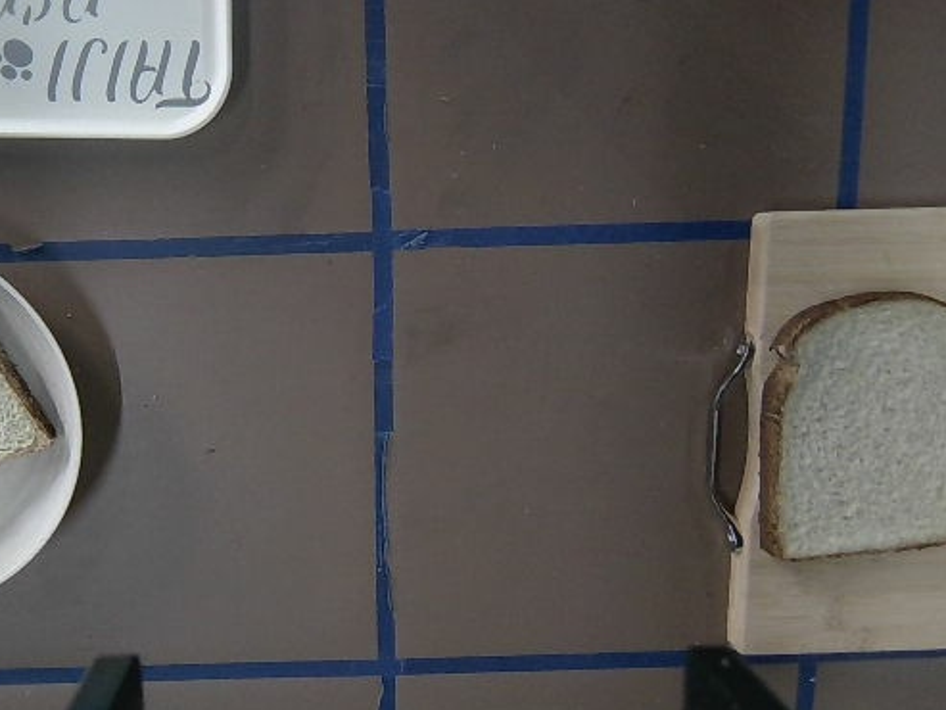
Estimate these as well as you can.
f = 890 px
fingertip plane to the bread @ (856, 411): 28.9 cm
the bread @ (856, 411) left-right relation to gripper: Right
